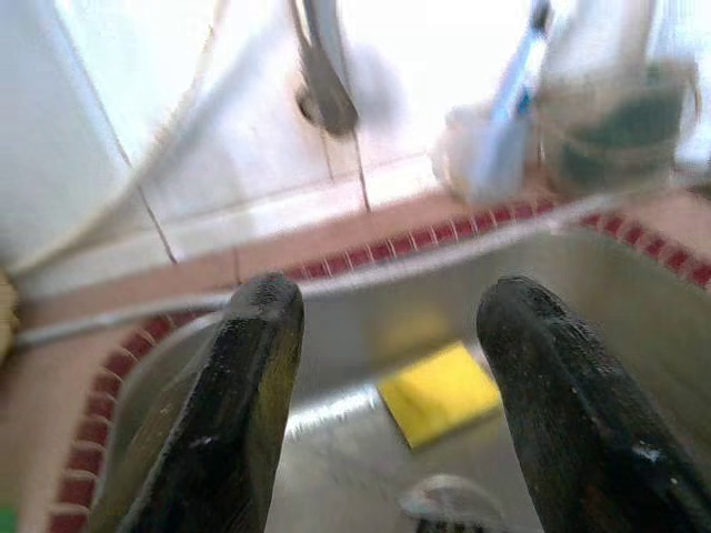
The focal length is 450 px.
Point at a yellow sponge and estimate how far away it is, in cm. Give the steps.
Position in the image: (446, 389)
Opposite edges: (394, 418), (482, 371)
Size in pixels = √((482 - 394)² + (418 - 371)²) = 100 px
Physical size ≈ 9.2 cm
Distance = focal length · physical size / size in pixels = 450 · 9.2 / 100 = 41.4 cm
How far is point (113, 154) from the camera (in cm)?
35.0
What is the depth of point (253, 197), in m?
0.402
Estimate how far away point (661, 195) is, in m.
0.370
